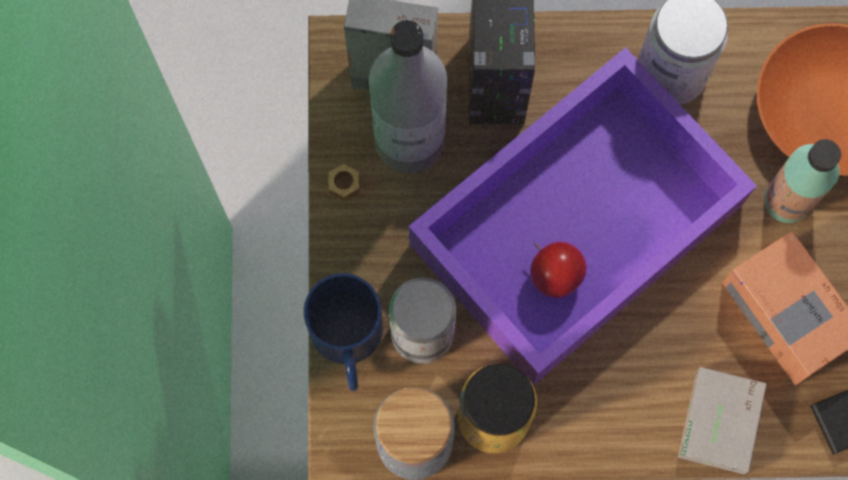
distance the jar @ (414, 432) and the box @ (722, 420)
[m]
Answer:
around 0.33 m
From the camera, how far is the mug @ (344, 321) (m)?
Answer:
around 1.65 m
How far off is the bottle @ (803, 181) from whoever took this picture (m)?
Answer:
around 1.56 m
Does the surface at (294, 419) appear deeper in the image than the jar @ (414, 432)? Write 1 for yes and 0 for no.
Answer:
1
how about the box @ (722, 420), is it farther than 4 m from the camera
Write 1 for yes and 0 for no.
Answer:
0
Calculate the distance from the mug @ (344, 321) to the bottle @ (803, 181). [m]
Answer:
around 0.49 m
